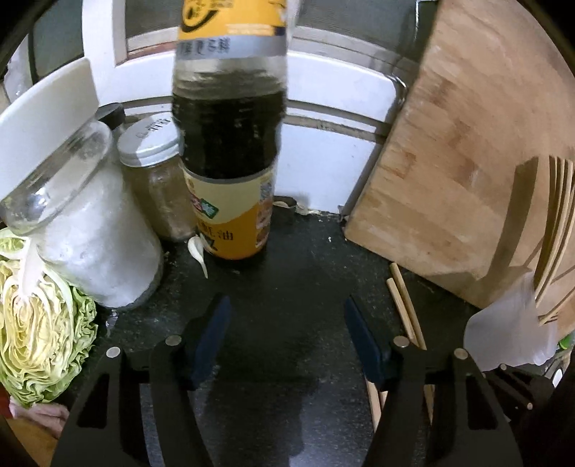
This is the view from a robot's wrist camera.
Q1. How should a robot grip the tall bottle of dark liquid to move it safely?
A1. Grip it firmly around its body and keep it upright while lifting so that it doesn't tip or spill.

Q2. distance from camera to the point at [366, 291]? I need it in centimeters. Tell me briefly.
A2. Roughly 18.9 centimeters.

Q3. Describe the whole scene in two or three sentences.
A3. A dark speckled countertop holds a bottle of dark liquid, glass jars and a halved cabbage on the left. On the right are a wooden board leaning upright, a white container holding thin sticks, and a few more sticks lying on the counter. Dark gripper fingers reach in from the bottom edge, and a white window frame runs along the back.

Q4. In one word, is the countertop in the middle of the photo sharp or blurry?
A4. Sharp

